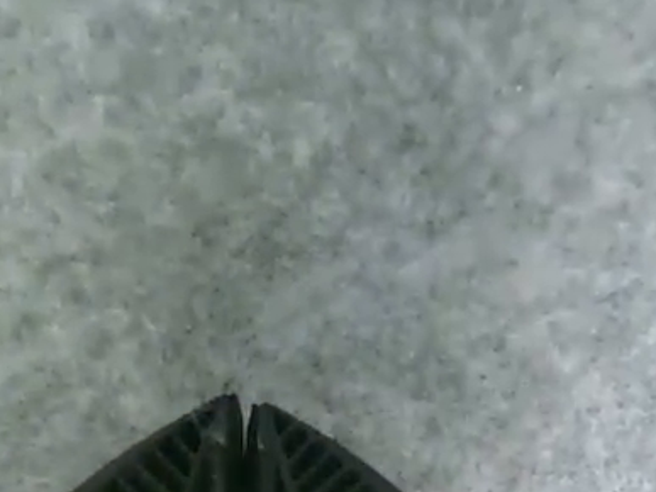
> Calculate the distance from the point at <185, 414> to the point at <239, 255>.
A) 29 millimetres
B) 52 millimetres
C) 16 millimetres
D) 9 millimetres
A
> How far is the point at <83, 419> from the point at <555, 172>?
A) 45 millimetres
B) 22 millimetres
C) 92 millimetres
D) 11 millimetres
C
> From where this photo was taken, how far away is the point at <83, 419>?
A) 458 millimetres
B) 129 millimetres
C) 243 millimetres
B
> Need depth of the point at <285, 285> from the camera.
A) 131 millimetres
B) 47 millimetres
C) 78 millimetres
A
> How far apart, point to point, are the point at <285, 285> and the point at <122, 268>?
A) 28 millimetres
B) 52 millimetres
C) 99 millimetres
A
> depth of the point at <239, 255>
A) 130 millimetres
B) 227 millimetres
A
